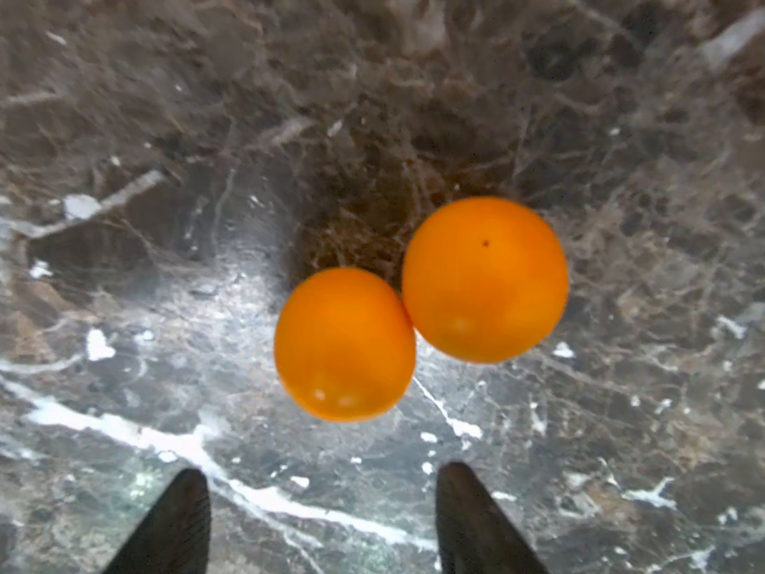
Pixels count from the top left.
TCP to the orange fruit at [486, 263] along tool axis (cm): 1.5
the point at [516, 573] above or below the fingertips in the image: below
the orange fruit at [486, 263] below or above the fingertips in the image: above
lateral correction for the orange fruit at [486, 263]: right
